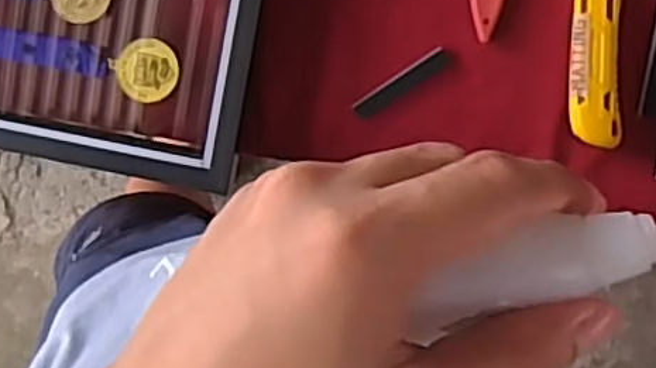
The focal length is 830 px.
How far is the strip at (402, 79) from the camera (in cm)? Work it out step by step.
Edges: (355, 116), (450, 52)
Actual size ≈ 8.8 cm
Size in the image = sqrt((450 - 355)^2 + (116 - 52)^2) = 115 px
Distance from the camera = focal length * actual size / size in the image = 830 * 8.8 / 115 = 63.5 cm
